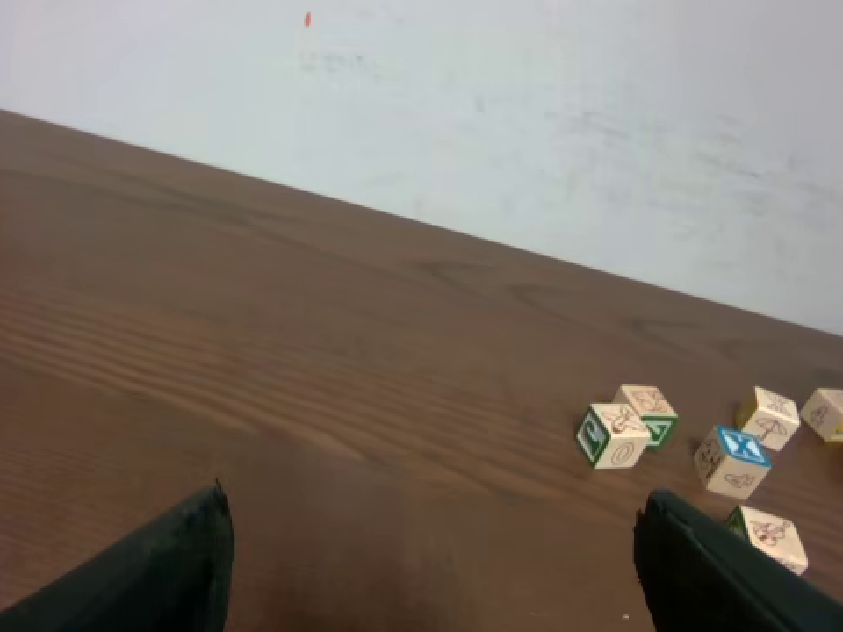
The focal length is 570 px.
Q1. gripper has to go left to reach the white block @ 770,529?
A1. no

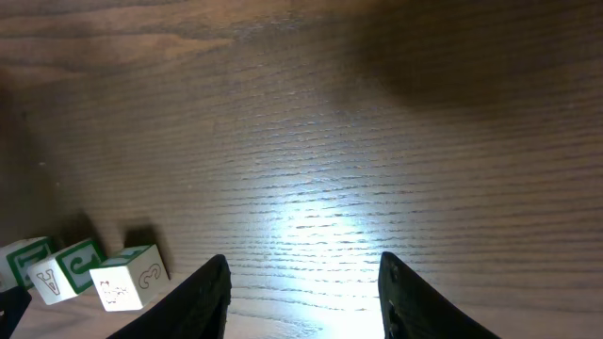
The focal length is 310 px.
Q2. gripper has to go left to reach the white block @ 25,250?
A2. yes

